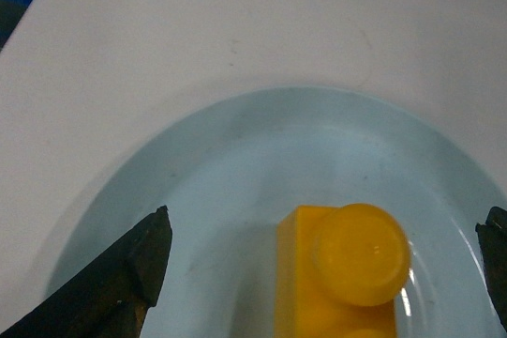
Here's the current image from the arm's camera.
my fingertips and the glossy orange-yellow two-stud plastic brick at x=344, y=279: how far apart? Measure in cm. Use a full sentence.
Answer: Distance from the claw tips to the glossy orange-yellow two-stud plastic brick at x=344, y=279 is estimated at 1.4cm.
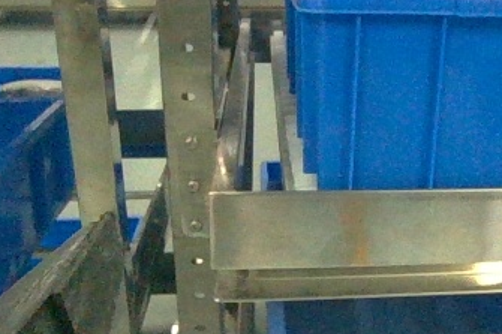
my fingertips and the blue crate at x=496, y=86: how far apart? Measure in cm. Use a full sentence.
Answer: Distance from the claw tips to the blue crate at x=496, y=86 is estimated at 40.0cm.
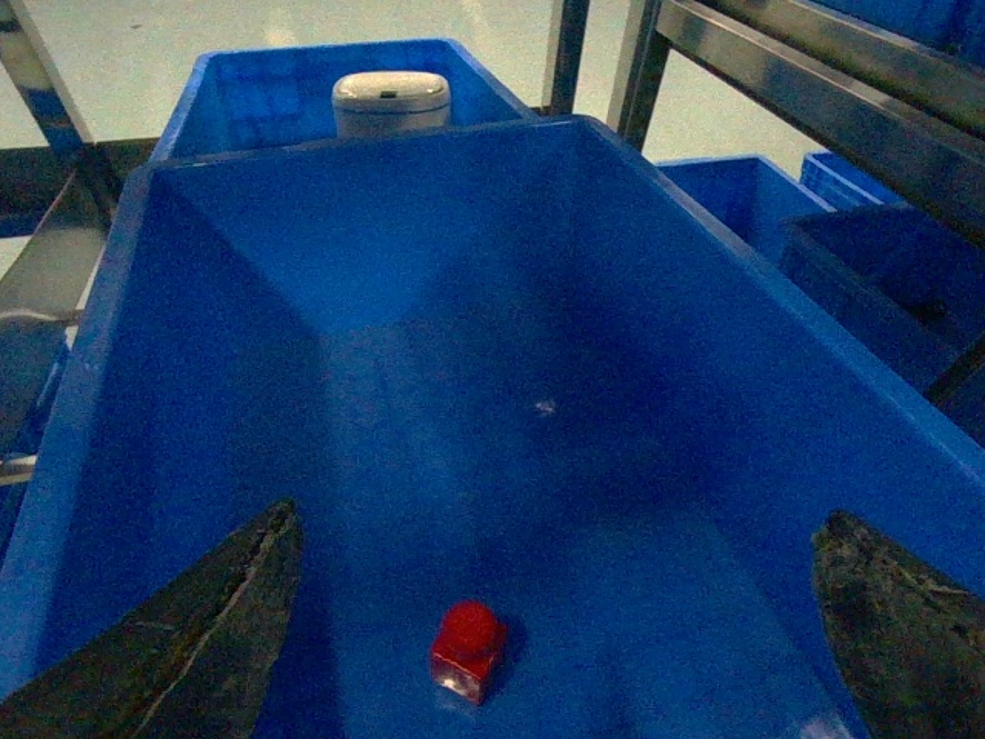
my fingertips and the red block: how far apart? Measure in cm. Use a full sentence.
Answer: Distance from the claw tips to the red block is estimated at 22.9cm.
